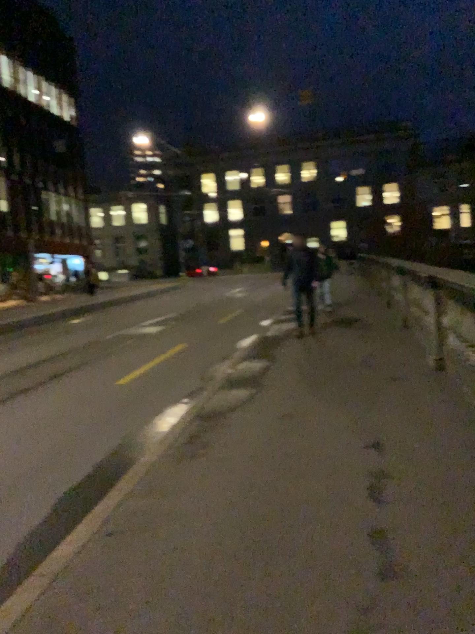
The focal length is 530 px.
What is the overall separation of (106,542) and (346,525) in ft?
4.39

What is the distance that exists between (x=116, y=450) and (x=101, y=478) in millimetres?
607

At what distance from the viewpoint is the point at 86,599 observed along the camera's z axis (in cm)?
248

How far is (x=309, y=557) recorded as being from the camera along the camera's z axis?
261cm

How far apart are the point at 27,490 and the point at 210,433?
60.9 inches

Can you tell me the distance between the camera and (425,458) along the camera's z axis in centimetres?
358

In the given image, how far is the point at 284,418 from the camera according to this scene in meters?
4.90

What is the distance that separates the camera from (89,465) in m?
4.42

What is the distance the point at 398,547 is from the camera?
2.59 m

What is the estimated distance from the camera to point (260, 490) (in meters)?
3.41

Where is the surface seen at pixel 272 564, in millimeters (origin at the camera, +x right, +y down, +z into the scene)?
(174, 1240, 2588)

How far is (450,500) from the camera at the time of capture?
298 cm

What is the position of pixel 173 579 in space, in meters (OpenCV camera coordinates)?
(-0.30, 1.30, 2.56)

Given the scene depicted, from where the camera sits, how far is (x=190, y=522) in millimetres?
3088

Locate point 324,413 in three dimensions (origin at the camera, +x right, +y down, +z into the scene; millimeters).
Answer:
(808, 954, 4895)
